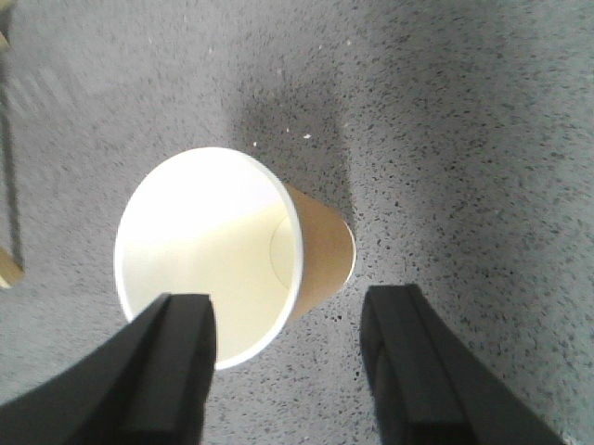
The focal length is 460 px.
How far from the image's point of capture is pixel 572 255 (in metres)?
0.244

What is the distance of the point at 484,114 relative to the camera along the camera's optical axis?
271mm

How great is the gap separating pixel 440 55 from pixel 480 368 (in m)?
0.249

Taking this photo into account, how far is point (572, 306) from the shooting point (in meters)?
0.241

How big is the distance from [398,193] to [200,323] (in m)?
0.213

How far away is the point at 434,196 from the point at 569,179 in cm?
6.9

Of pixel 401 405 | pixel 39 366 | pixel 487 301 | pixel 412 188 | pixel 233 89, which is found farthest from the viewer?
pixel 39 366

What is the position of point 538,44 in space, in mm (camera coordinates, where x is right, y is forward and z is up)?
(144, 264, 91)

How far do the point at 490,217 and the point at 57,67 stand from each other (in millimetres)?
396

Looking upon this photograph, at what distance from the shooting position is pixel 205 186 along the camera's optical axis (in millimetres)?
224

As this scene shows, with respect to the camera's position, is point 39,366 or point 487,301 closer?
point 487,301

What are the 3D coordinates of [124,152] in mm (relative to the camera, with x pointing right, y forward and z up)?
(-135, 384, 43)

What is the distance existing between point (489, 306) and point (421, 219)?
2.38 inches

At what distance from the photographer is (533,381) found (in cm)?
24.4

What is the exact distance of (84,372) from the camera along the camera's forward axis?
0.072 m

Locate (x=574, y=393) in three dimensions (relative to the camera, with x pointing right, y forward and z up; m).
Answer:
(0.147, 0.236, -0.097)

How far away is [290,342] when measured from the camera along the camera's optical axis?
30.3 cm

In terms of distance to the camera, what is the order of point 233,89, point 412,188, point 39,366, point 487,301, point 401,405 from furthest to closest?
point 39,366, point 233,89, point 412,188, point 487,301, point 401,405

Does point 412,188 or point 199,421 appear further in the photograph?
point 412,188

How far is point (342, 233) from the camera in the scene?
0.840 feet

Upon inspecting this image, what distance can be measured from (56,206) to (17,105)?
12.0cm

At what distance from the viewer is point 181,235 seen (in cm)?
23.0

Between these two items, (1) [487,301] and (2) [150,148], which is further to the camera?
(2) [150,148]
